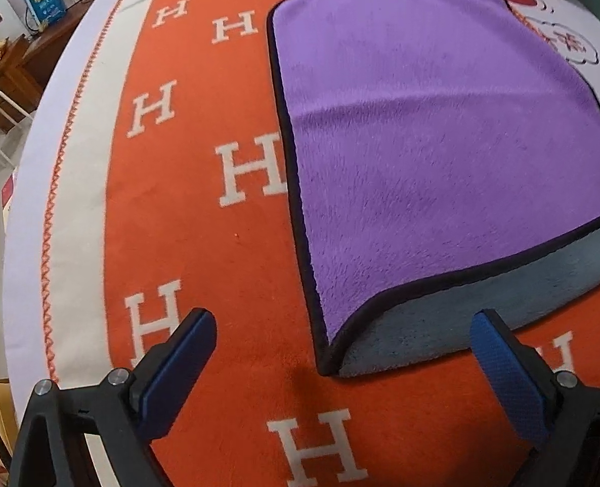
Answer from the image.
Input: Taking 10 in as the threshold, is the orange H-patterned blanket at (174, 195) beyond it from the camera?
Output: nope
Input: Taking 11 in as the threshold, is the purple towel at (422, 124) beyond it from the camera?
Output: nope
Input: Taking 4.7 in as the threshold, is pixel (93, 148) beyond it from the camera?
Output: yep
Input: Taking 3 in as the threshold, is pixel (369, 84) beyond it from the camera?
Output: yep
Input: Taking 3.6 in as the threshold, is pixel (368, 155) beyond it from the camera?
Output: yep
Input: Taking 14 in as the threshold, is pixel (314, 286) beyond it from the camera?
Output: nope
